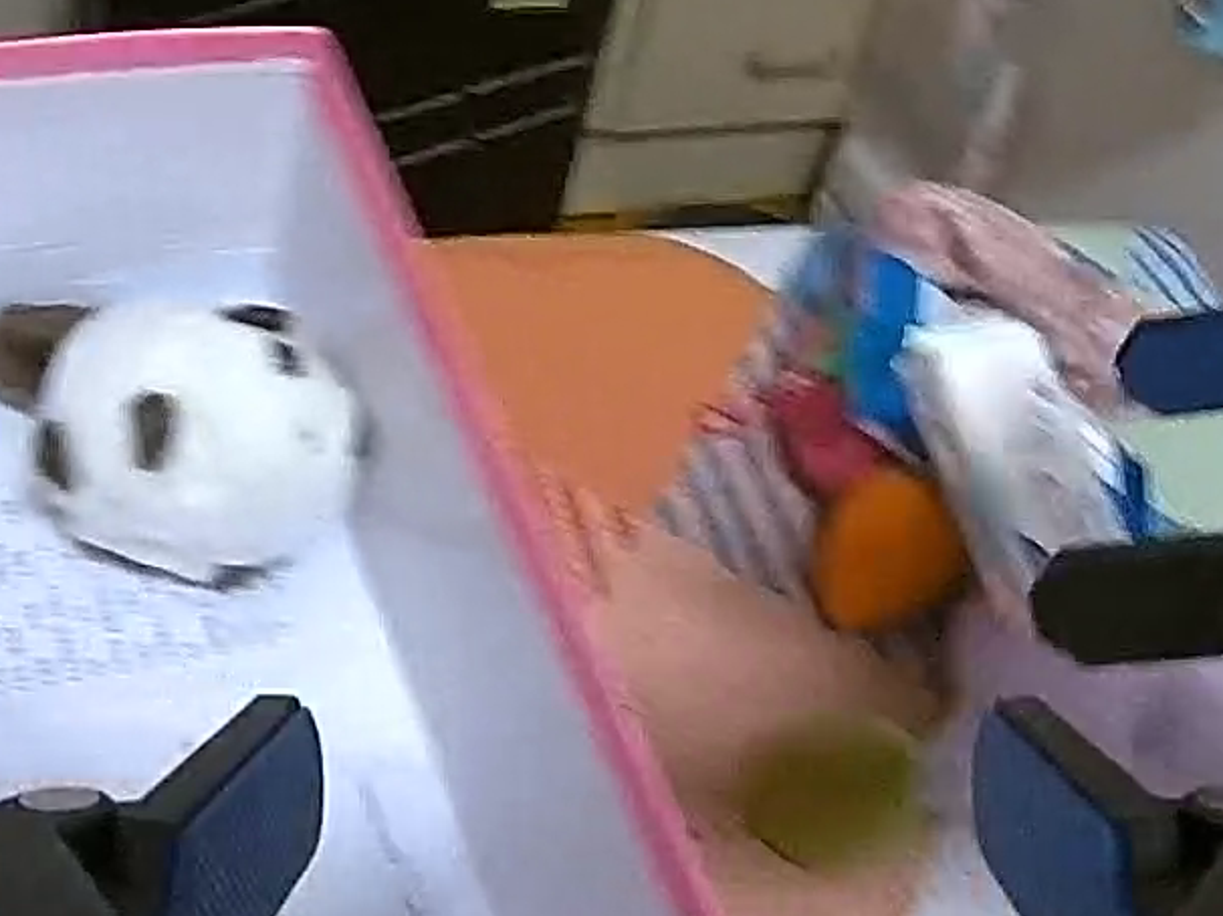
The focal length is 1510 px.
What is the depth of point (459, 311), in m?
0.48
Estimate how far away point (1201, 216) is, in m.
1.16
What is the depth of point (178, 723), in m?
0.35
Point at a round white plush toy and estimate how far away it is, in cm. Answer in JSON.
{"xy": [194, 444], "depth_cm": 33.8}
